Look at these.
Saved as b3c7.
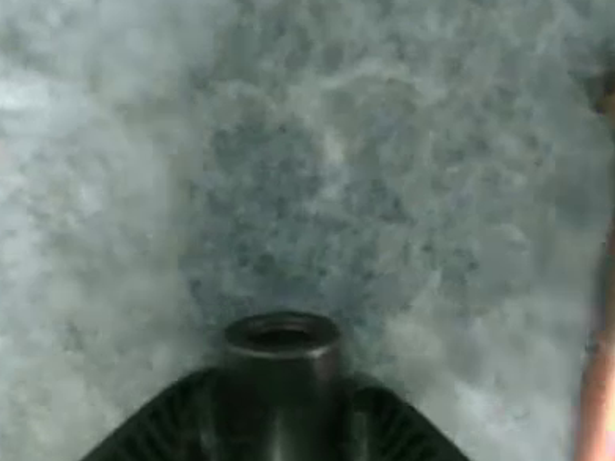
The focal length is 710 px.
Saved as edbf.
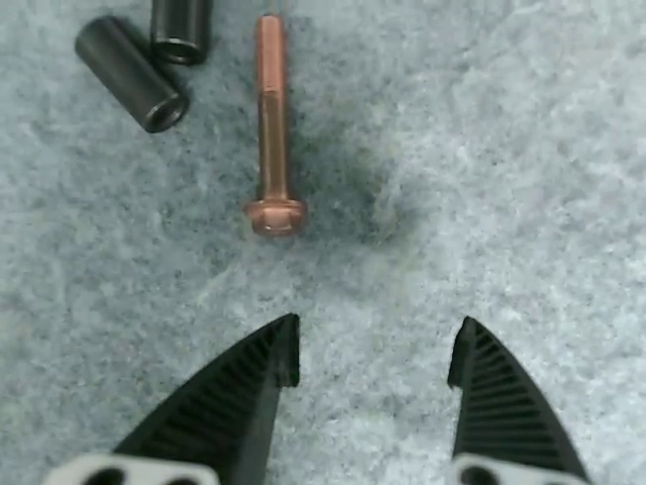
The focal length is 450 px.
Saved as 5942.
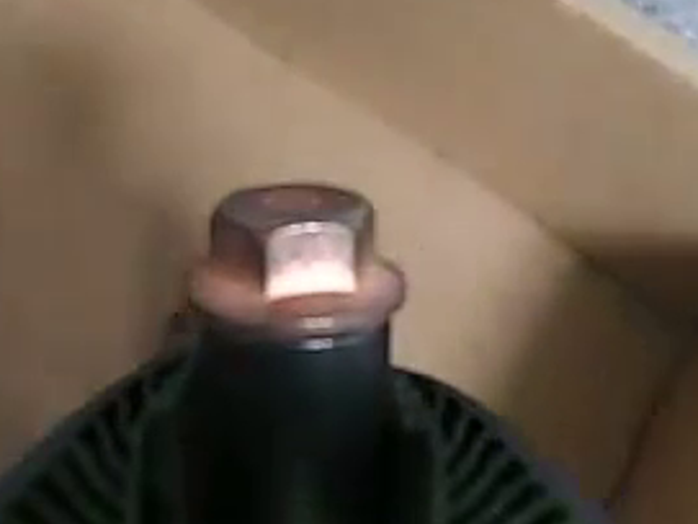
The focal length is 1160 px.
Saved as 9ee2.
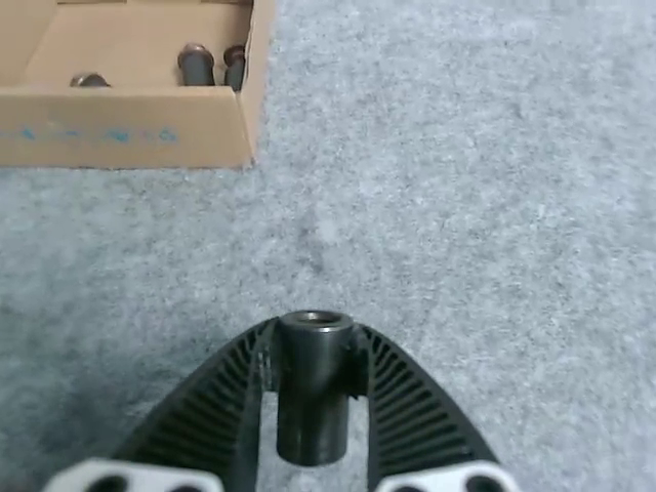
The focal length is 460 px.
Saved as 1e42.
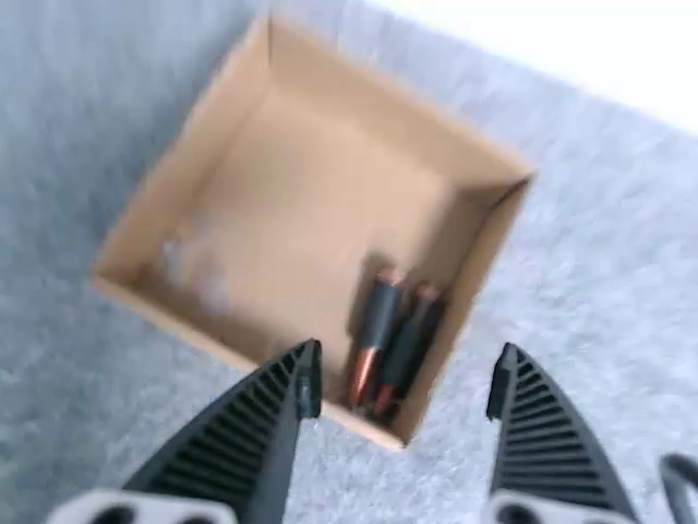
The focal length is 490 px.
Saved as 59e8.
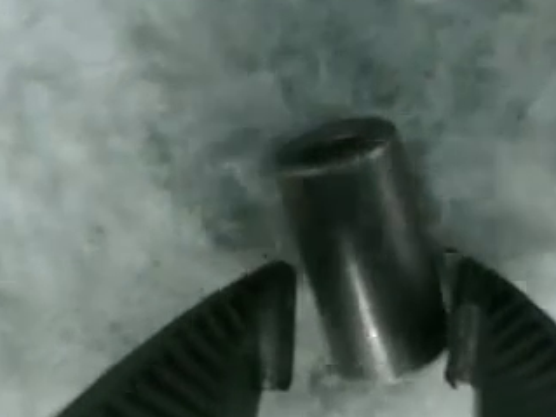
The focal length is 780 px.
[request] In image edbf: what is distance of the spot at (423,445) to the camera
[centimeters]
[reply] Depth: 15.8 centimetres.
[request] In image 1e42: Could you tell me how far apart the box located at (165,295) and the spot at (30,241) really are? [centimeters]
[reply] approx 7.4 centimetres
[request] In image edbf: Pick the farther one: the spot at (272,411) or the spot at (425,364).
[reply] The spot at (425,364) lies farther out.
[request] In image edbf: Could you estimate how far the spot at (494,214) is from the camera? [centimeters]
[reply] I'd say 16.2 centimetres.
